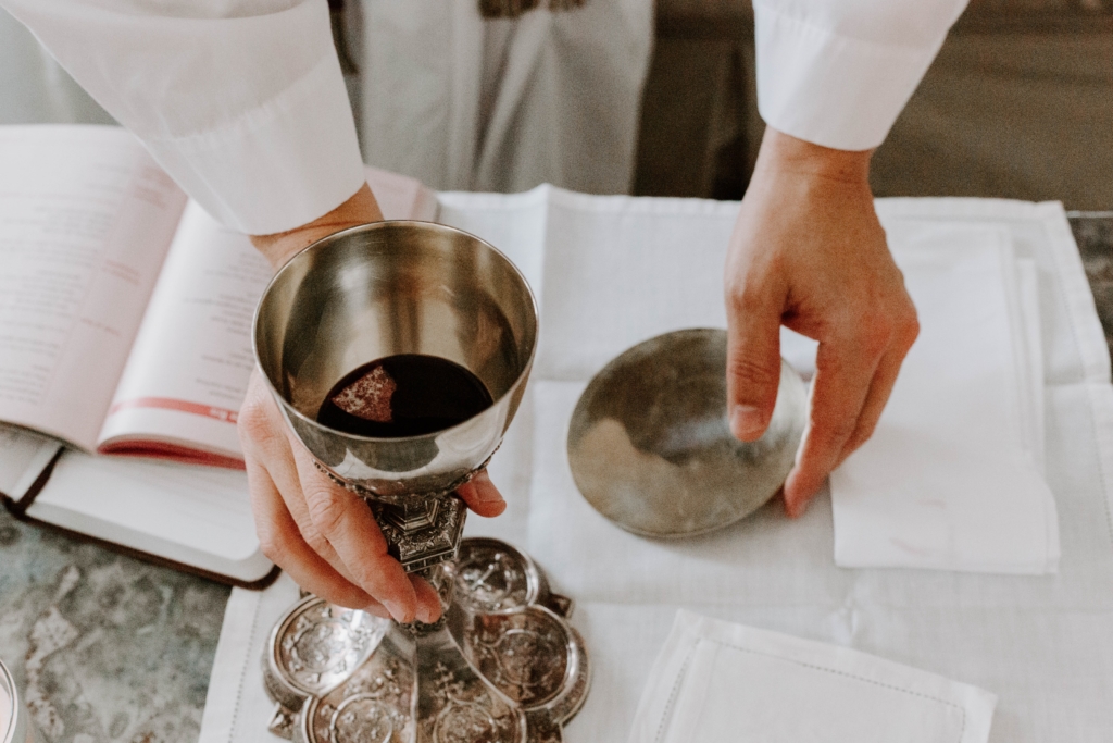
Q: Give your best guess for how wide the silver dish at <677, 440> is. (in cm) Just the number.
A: 15.0
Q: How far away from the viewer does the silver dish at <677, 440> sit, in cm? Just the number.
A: 82.0
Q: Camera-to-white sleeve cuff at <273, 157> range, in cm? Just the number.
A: 72.9
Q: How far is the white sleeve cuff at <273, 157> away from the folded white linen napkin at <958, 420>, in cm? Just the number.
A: 46.6
